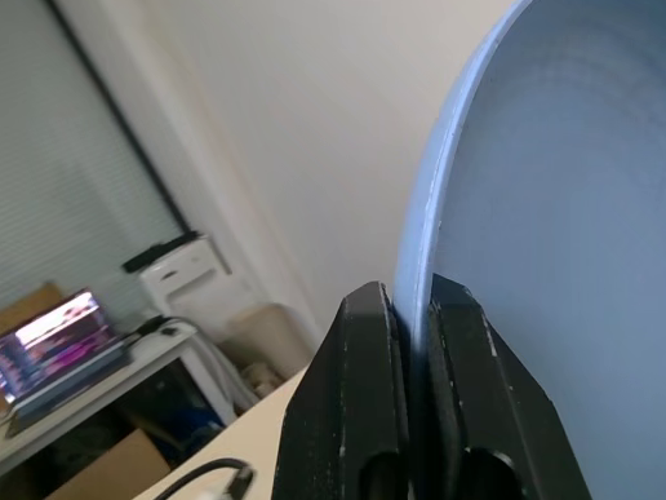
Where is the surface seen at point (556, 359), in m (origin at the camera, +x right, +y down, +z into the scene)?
(0.060, 0.029, 0.133)

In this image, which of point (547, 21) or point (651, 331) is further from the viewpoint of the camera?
point (651, 331)

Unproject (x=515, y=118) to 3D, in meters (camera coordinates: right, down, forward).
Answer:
(0.046, -0.033, 0.127)

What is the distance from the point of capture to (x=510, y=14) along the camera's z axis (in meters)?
0.101

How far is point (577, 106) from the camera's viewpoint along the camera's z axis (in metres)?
0.143

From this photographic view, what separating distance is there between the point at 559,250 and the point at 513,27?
59 mm

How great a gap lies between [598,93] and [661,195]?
0.159 feet

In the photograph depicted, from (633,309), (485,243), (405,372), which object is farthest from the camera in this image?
(633,309)

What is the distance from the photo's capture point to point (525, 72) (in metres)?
0.126

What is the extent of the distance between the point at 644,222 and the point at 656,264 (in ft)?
0.050

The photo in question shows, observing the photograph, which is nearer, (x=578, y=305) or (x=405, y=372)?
(x=405, y=372)

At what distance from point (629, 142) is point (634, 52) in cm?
2.7

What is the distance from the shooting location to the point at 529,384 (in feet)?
0.217

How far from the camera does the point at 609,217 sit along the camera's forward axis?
6.04 inches

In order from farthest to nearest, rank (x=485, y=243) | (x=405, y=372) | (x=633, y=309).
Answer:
(x=633, y=309) → (x=485, y=243) → (x=405, y=372)

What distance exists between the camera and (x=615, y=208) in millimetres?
155

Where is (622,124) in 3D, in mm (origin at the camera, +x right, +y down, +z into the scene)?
(91, -39, 157)

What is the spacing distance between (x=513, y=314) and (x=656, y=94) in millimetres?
97

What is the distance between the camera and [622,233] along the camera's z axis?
0.157 m

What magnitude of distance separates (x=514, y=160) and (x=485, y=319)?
0.067 m

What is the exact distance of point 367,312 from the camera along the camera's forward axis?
0.075 metres

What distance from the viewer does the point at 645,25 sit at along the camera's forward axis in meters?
0.145
